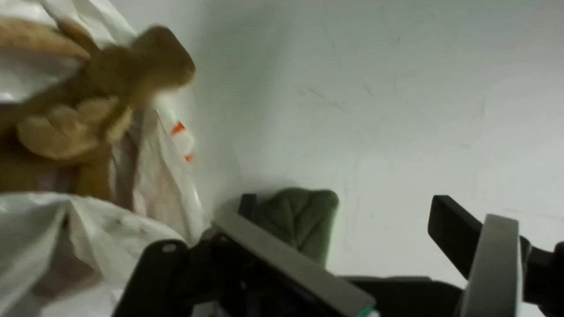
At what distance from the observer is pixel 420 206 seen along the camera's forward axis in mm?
228

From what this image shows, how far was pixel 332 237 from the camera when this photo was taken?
248 millimetres

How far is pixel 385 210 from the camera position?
23.5 cm

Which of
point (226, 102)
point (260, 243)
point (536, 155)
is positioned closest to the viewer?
point (260, 243)

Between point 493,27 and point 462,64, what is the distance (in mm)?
30

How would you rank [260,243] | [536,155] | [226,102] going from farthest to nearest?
[226,102]
[536,155]
[260,243]

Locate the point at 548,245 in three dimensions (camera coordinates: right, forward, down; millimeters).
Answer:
(170, 208, 55)

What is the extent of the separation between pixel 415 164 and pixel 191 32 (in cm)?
20.9

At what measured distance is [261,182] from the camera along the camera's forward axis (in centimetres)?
26.2

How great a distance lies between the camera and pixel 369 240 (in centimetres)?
24.0

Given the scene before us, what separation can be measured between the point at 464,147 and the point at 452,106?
0.094ft

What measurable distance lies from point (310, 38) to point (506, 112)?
14.4 centimetres

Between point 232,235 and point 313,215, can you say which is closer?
point 232,235

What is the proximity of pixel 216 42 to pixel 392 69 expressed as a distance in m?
0.143

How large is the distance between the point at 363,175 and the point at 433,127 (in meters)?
0.058

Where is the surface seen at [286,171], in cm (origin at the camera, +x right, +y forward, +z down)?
(0.2, 25.5, 0.9)

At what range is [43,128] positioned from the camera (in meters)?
0.228

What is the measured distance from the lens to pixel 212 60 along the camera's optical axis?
0.270 meters

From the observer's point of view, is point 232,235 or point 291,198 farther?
point 291,198

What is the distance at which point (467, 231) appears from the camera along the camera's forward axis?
11.8 cm

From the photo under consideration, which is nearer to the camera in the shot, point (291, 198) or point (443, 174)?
point (443, 174)

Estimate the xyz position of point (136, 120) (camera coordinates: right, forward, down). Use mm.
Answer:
(-126, 277, -34)

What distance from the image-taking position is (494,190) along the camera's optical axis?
8.47 inches
